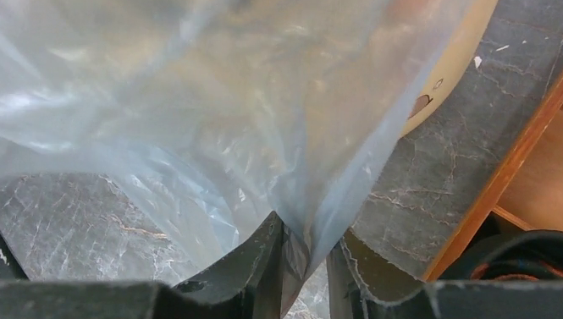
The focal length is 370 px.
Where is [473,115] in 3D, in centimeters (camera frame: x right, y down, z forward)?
(11.9, -2.7, 21.9)

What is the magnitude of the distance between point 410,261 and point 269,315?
14.3 centimetres

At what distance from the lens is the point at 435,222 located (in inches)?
8.19

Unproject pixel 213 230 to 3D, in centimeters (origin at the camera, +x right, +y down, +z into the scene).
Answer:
(-4.5, 4.8, 24.9)

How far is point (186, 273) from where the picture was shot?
0.818 feet

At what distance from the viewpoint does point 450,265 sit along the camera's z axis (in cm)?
14.8

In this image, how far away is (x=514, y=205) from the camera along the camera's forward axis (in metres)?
0.20

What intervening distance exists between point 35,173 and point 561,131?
387 mm

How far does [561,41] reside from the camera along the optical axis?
0.707 ft

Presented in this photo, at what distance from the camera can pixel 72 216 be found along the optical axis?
11.64 inches

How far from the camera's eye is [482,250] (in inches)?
5.52

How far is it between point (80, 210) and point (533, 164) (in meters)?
0.32

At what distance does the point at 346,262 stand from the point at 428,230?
0.463ft

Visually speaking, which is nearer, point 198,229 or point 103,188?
point 198,229

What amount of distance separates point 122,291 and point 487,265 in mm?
143

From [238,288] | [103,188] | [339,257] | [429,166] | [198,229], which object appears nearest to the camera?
[238,288]

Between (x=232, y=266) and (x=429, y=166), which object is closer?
(x=232, y=266)

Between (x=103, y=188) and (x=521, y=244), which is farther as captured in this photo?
(x=103, y=188)

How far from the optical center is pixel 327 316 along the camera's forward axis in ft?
0.70

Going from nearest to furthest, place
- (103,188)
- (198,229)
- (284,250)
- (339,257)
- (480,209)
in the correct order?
(339,257) < (284,250) < (480,209) < (198,229) < (103,188)

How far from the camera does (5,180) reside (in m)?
0.33

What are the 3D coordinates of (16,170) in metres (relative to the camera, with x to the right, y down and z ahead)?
(-0.227, 0.010, 0.330)

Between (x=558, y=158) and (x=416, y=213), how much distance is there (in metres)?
0.08
